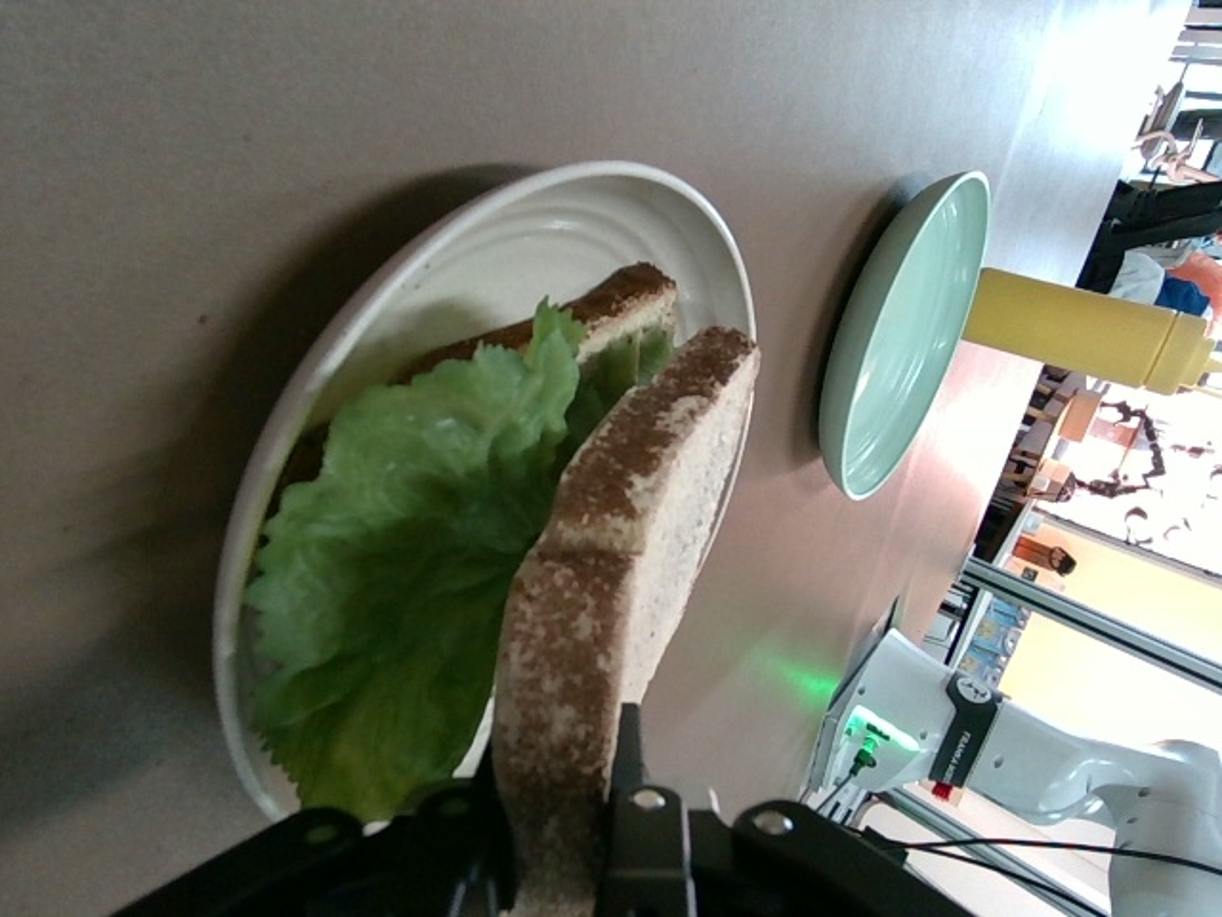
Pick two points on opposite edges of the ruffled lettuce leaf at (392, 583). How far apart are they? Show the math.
Real size: about 9.6 cm
Edges: (292, 780), (512, 350)
Apparent size = sqrt((512 - 292)^2 + (780 - 350)^2) = 483 px
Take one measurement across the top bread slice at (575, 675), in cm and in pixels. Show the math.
Real size: about 10.9 cm
Edges: (516, 857), (684, 345)
Apparent size = sqrt((684 - 516)^2 + (857 - 345)^2) = 539 px
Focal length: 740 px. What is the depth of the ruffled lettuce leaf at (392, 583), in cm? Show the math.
Depth = focal length * real size / apparent size = 740 * 9.6 / 483 = 14.7 cm
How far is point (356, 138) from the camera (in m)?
0.148
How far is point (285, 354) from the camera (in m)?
0.152
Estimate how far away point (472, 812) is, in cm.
11.6
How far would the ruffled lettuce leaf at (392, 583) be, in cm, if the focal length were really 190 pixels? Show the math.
Depth = focal length * real size / apparent size = 190 * 9.6 / 483 = 3.8 cm
